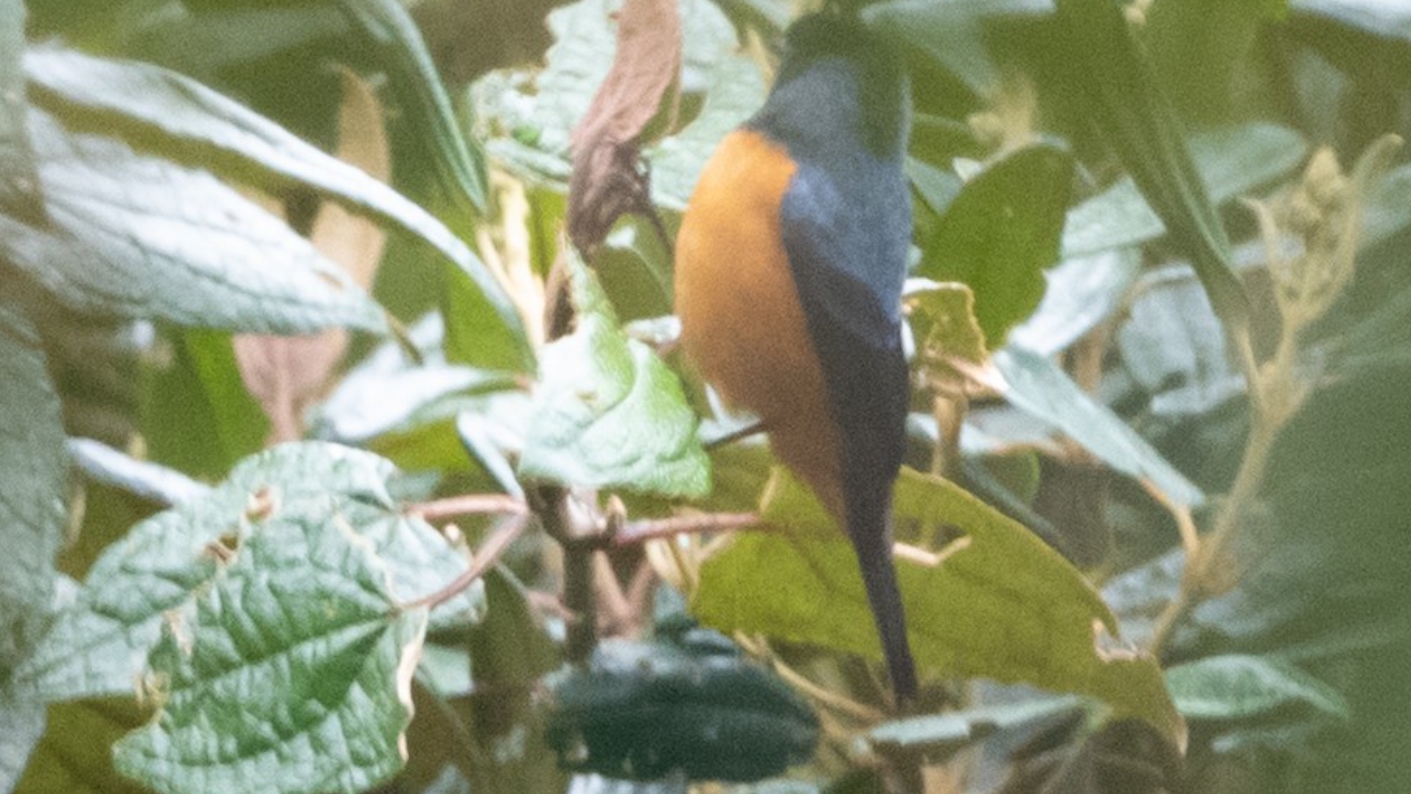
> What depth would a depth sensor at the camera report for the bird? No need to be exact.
~412 mm
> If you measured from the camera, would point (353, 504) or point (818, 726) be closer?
point (353, 504)
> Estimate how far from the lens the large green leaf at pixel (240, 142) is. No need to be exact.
~487 mm
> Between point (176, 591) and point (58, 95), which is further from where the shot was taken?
point (58, 95)
